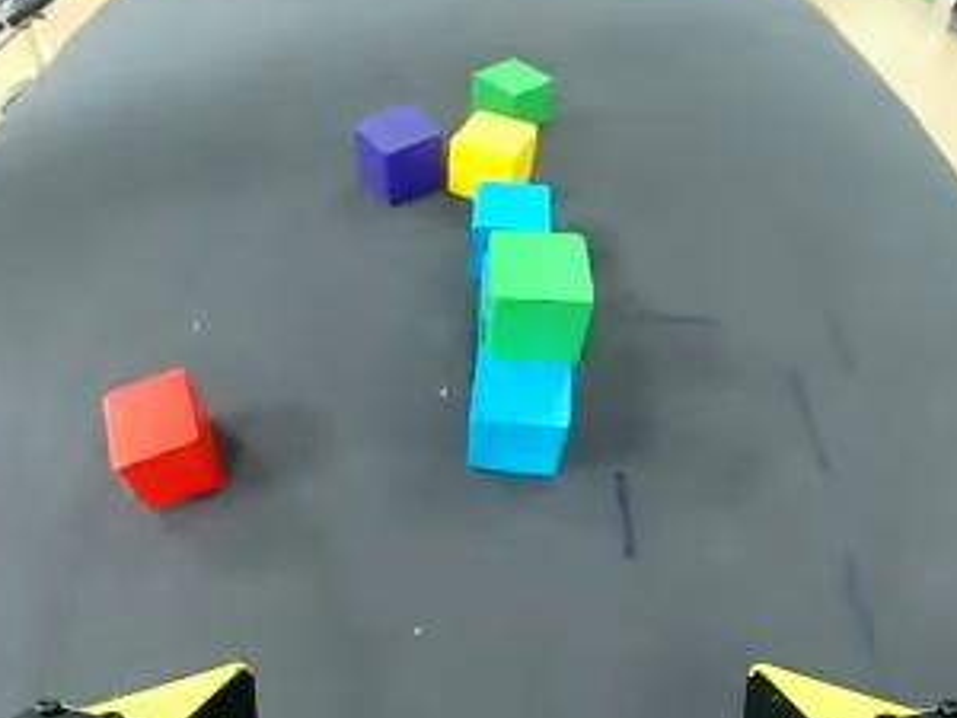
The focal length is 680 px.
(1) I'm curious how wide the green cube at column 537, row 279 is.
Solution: About 3.1 centimetres
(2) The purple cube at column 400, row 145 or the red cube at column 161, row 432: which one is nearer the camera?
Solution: The red cube
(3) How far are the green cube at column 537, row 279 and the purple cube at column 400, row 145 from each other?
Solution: About 12.6 centimetres
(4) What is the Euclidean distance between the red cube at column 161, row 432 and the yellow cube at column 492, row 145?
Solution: About 18.2 centimetres
